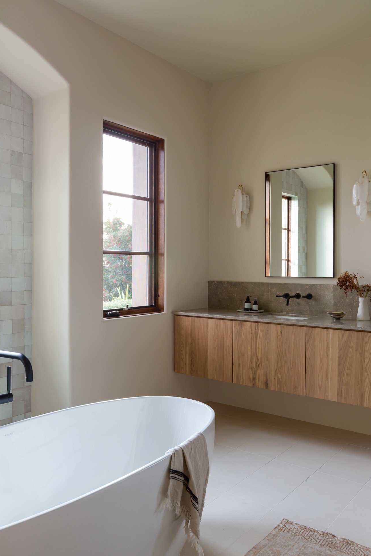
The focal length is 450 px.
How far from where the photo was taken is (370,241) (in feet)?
11.4

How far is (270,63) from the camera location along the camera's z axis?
3924mm

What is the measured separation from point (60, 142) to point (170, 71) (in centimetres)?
142

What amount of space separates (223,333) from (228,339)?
7 centimetres

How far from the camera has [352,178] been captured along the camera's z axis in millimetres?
3545

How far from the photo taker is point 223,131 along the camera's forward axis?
14.2ft

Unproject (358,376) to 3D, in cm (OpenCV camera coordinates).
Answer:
(116, 66, 298)

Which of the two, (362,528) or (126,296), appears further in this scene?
(126,296)

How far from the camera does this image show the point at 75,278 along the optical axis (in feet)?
10.2

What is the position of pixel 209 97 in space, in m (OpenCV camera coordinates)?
(0.23, -1.78, 4.42)

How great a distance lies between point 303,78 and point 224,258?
5.64 ft

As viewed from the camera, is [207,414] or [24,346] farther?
[24,346]

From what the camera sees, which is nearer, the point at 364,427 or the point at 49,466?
the point at 49,466

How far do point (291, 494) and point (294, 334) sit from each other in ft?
3.61

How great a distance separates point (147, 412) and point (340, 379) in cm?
140

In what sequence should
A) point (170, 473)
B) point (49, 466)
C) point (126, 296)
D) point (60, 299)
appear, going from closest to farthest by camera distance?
point (170, 473)
point (49, 466)
point (60, 299)
point (126, 296)

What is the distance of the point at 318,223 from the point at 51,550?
3075mm

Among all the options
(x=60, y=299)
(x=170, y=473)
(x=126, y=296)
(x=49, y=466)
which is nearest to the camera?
(x=170, y=473)

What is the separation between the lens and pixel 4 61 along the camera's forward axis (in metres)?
3.01

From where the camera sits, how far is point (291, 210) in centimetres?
385

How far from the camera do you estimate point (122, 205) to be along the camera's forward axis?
364 cm

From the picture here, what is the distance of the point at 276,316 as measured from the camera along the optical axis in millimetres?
3672

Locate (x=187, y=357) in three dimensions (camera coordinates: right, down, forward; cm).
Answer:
(2, 70, 391)
